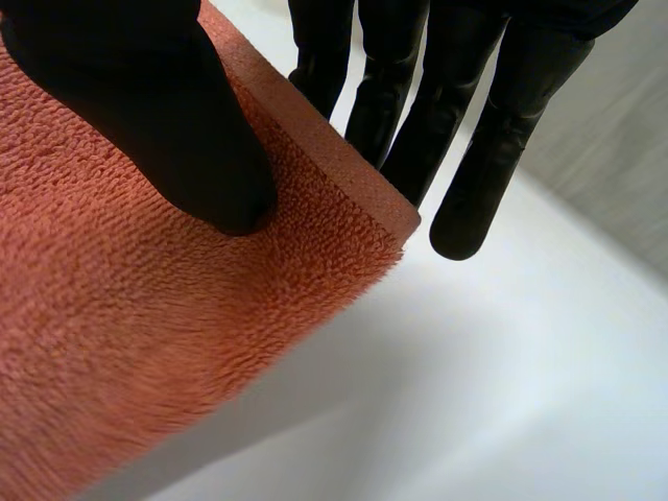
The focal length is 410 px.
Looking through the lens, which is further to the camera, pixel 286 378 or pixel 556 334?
pixel 556 334

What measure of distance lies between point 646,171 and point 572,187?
7.7 centimetres

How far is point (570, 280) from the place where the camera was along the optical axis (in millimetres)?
350

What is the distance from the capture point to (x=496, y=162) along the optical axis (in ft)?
0.379

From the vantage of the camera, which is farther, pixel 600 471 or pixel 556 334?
pixel 556 334

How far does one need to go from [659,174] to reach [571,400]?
1.137ft

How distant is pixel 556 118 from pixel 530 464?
46.6cm

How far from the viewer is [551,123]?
52.1 centimetres

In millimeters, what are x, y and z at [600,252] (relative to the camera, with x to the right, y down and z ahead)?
(293, 5, 443)

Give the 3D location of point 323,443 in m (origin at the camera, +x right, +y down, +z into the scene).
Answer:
(-0.003, 0.073, 0.153)

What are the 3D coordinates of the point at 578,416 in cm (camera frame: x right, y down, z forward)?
(13.4, 9.2, 22.0)

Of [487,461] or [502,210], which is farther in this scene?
[502,210]

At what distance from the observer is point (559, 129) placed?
0.513 metres

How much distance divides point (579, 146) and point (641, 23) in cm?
13.5

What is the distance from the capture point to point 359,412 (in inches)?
6.67

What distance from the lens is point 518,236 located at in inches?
14.80

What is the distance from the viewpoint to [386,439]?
0.540 feet

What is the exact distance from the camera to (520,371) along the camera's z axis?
23.0 cm

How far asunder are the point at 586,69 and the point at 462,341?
1.423 ft

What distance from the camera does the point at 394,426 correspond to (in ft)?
0.561

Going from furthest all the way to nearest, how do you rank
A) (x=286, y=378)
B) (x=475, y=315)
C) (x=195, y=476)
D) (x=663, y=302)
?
(x=663, y=302) > (x=475, y=315) > (x=286, y=378) > (x=195, y=476)

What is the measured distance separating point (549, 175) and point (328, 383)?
479mm

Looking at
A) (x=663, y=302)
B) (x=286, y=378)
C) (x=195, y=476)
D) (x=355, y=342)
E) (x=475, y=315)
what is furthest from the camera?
(x=663, y=302)
